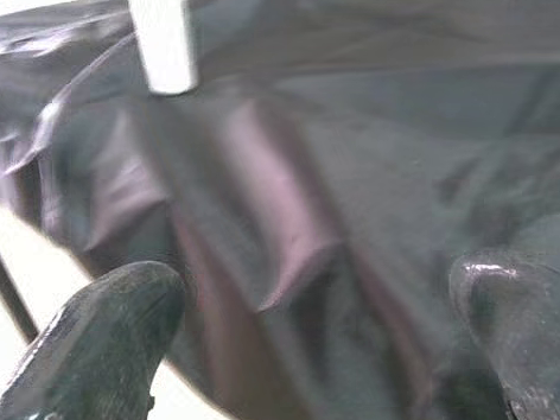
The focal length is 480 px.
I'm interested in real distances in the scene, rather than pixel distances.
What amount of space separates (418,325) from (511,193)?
0.056 metres

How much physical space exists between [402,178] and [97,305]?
10.8cm

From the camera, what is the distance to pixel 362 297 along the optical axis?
13.4cm

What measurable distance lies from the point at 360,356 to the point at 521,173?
0.259 feet

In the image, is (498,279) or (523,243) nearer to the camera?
(498,279)

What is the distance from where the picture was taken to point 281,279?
0.481ft

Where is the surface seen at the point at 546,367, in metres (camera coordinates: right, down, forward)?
(0.040, 0.024, 0.071)

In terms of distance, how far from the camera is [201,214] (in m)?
0.167

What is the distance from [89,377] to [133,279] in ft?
0.080

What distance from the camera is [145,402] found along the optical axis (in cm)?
8.2

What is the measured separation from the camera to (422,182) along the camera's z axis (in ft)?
0.501

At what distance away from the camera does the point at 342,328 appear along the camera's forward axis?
0.137 metres

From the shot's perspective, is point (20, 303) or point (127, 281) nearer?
point (127, 281)

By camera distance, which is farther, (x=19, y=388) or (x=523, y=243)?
(x=523, y=243)

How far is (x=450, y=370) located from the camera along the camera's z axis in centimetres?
11.2

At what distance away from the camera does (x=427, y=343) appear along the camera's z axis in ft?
0.388

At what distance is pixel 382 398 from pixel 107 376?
85 mm

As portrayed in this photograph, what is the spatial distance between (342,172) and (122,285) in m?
0.093

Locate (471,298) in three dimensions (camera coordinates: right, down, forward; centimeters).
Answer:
(3.7, 1.7, 9.1)

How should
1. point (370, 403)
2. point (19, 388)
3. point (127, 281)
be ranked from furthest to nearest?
point (370, 403) > point (127, 281) > point (19, 388)

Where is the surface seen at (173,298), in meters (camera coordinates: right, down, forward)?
(-0.021, 0.018, 0.096)

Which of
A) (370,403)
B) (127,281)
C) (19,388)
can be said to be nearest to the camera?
(19,388)

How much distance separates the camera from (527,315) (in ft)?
0.250
